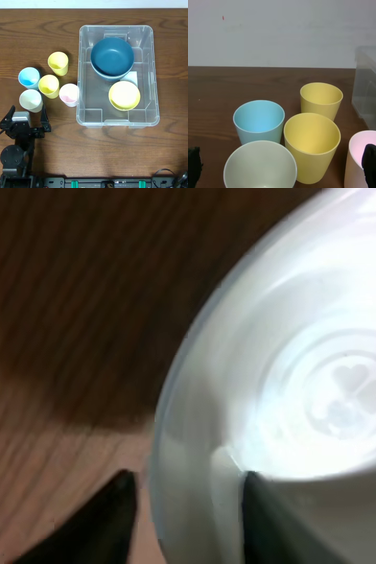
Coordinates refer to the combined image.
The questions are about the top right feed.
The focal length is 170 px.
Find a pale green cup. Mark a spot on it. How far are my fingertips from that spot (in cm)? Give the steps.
Where the fingertips would meet: pixel (276, 154), depth ≈ 9.5 cm
Pale green cup: pixel (260, 167), depth ≈ 21.9 cm
Ahead = object depth - fingertip depth = 21.9 - 9.5 = 12.4 cm
Right of the fingertips ≈ -2.2 cm
Down from the fingertips ≈ 6.1 cm
Total distance = √(ahead² + right² + down²) = √(12.4² + (-2.2)² + 6.1²) = 14.0 cm
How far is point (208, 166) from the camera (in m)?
0.28
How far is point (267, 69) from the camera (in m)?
0.59
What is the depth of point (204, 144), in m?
0.31
